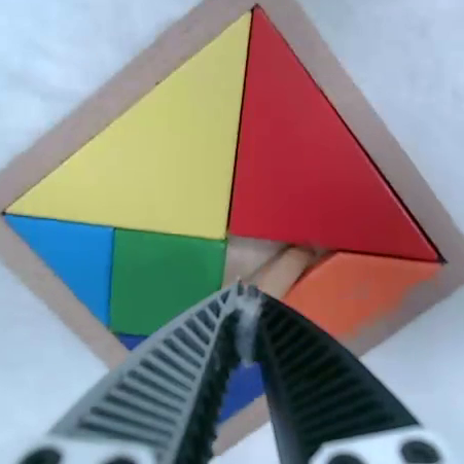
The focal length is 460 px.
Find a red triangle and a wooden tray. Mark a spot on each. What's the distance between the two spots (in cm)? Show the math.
Red triangle: pixel (301, 166), depth ~ 14.6 cm
Wooden tray: pixel (111, 98), depth ~ 14.5 cm
Difference across the image ~ 6.3 cm
Depth difference = 14.6 - 14.5 = 0.1 cm
Total distance = sqrt(difference across the image**2 + depth difference**2) = sqrt(6.3**2 + 0.1**2) = 6.3 cm
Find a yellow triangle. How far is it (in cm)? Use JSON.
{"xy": [147, 155], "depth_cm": 14.5}
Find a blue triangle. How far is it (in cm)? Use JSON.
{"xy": [69, 259], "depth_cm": 15.1}
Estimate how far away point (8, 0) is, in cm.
14.3
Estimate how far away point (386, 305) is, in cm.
15.6
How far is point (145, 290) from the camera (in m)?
0.153
